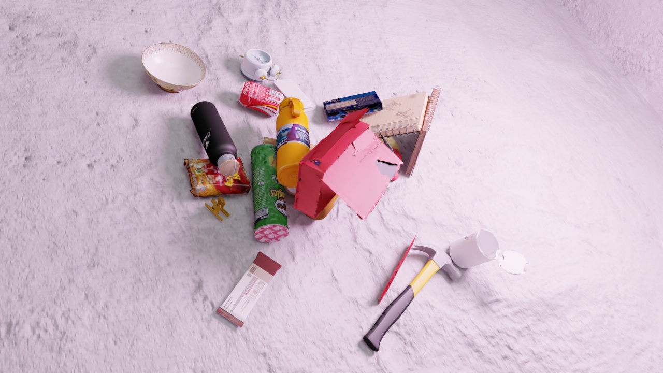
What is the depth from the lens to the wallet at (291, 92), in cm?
127.9
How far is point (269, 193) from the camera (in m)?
0.995
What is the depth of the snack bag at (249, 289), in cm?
91.8
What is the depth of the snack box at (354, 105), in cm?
128.6
